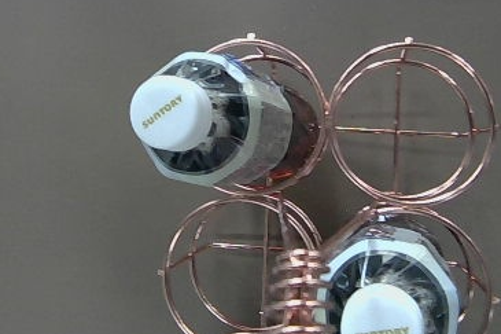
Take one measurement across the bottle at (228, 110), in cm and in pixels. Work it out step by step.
Actual size ~ 6.2 cm
Edge pixels: (190, 182), (251, 70)
Size in the image = sqrt((251 - 190)**2 + (182 - 70)**2) = 128 px
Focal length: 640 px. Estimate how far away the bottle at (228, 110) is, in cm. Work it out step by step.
Depth = focal length * actual size / size in the image = 640 * 6.2 / 128 = 31.0 cm
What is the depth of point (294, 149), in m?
0.361
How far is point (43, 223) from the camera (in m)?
0.483
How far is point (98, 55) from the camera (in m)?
0.487
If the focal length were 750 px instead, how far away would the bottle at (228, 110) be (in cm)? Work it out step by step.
Depth = focal length * actual size / size in the image = 750 * 6.2 / 128 = 36.3 cm
